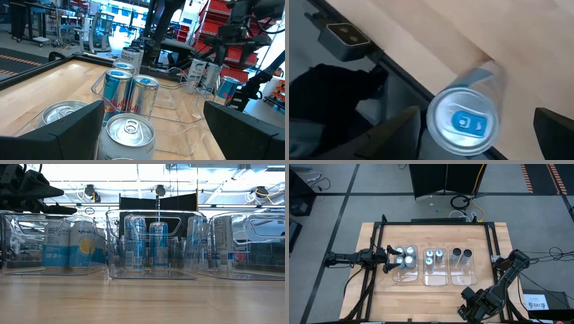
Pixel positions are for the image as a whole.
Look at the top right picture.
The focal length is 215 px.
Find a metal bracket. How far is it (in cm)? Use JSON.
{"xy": [344, 35], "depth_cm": 26.9}
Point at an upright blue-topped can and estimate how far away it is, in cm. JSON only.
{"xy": [462, 121], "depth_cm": 15.9}
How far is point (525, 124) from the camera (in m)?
0.278
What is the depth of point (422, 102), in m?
0.306
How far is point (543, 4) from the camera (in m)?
0.242
